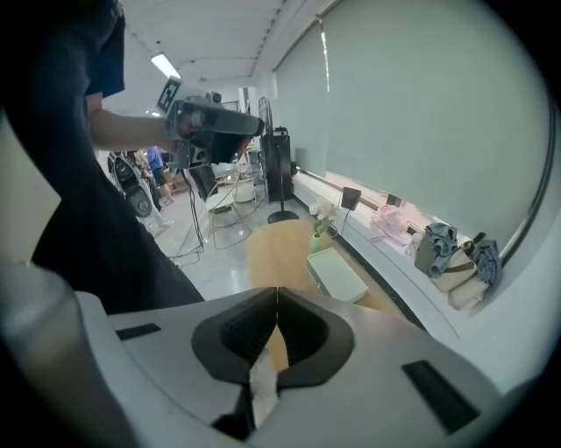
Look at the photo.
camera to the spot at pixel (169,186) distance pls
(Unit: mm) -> 3270 mm
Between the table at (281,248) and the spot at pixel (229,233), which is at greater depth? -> The spot at pixel (229,233)
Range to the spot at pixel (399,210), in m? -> 0.878 m
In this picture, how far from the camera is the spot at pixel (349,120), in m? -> 1.026 m
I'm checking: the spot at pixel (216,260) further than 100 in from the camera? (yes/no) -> No
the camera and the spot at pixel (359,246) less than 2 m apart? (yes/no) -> Yes
